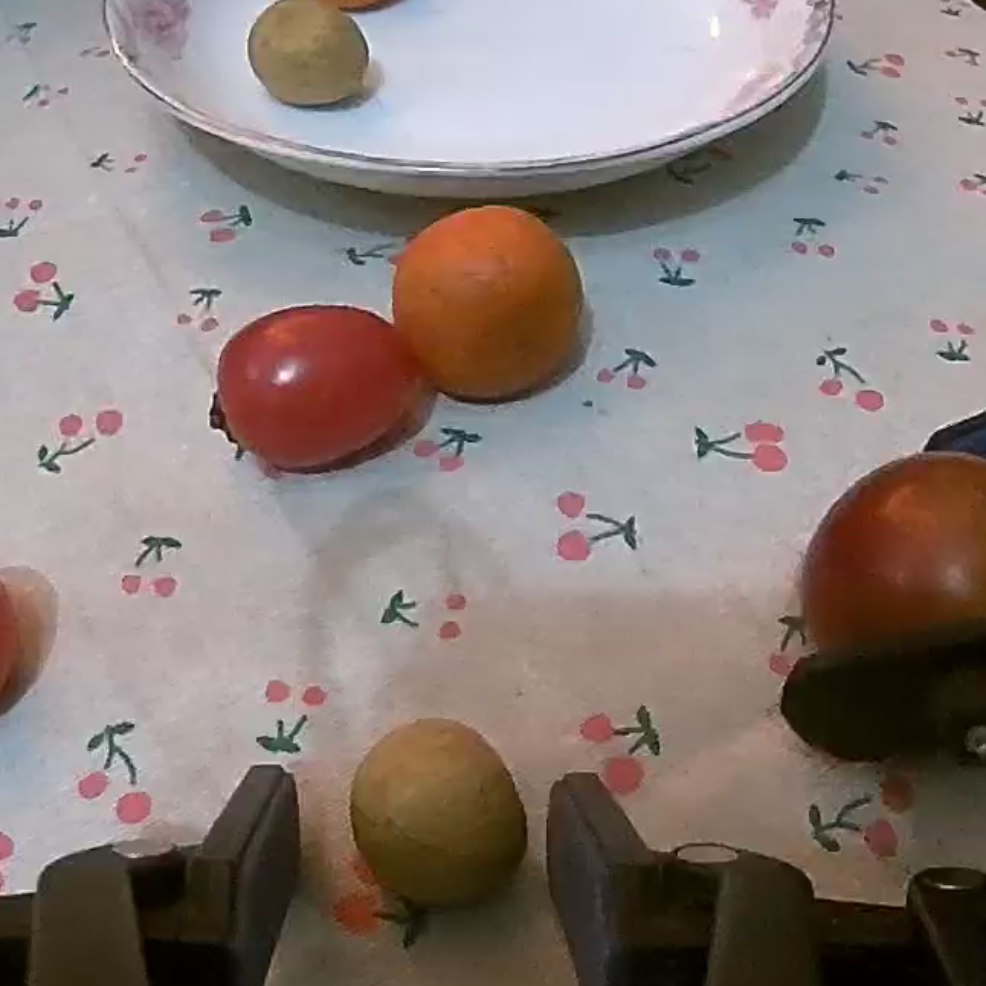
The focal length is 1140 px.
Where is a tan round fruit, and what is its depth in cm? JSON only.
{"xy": [435, 811], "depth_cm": 14.4}
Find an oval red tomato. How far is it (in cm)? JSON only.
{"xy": [316, 383], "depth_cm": 19.3}
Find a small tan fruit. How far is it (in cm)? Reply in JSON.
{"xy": [306, 51], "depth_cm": 24.7}
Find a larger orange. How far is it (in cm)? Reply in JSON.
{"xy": [486, 298], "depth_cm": 19.5}
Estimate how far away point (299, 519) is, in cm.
20.3
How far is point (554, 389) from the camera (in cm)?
21.8
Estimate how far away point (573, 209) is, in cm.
24.6
